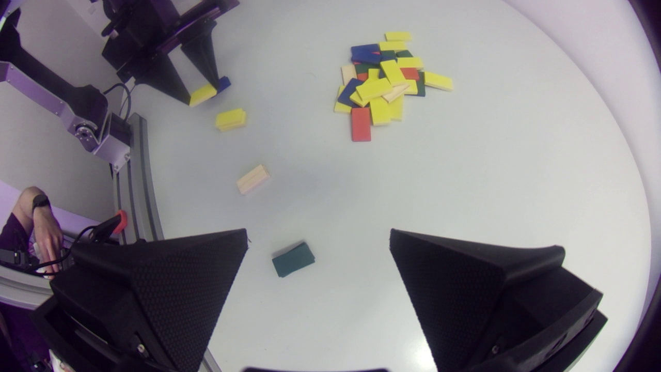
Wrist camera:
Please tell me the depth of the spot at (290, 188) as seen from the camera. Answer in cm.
27.1 centimeters.

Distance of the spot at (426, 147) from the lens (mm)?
255 millimeters.

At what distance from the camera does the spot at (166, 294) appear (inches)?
2.0 inches.

